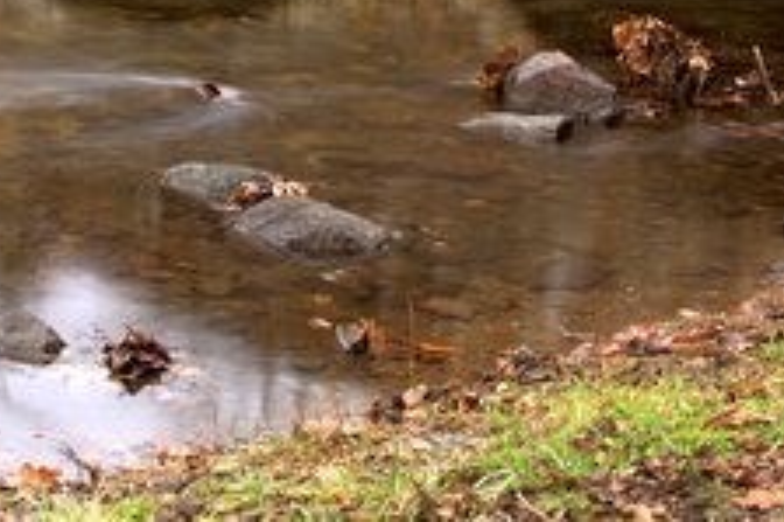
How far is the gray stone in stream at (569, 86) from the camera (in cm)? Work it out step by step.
Edge pixels: (502, 85), (621, 100)
Physical size: about 36.8 cm
Apparent size = sqrt((621 - 502)^2 + (100 - 85)^2) = 120 px
Focal length: about 2470 px
Depth = focal length * physical size / apparent size = 2470 * 36.8 / 120 = 757.5 cm
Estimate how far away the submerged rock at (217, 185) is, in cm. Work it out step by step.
Edge pixels: (160, 175), (274, 179)
Physical size: about 30.6 cm
Apparent size = sqrt((274 - 160)^2 + (179 - 175)^2) = 114 px
Depth = focal length * physical size / apparent size = 2470 * 30.6 / 114 = 663.0 cm
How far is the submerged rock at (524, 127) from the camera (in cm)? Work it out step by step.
Edge pixels: (457, 125), (574, 128)
Physical size: about 35.0 cm
Apparent size = sqrt((574 - 457)^2 + (128 - 125)^2) = 117 px
Depth = focal length * physical size / apparent size = 2470 * 35.0 / 117 = 738.9 cm
